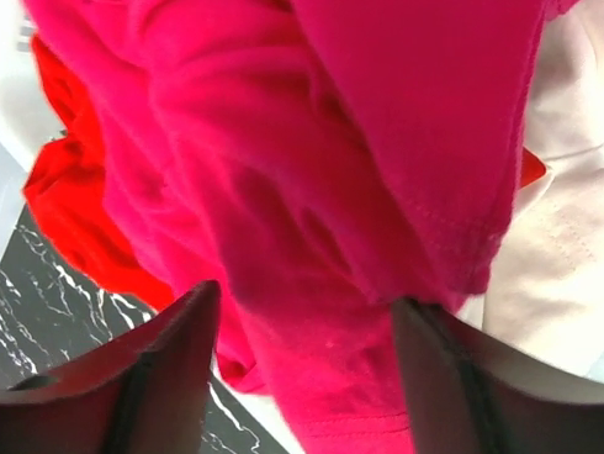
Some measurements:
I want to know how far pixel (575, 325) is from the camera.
0.157 m.
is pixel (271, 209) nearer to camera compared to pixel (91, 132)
Yes.
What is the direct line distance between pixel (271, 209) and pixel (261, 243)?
0.011 m.
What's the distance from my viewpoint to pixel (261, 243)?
0.134 m.
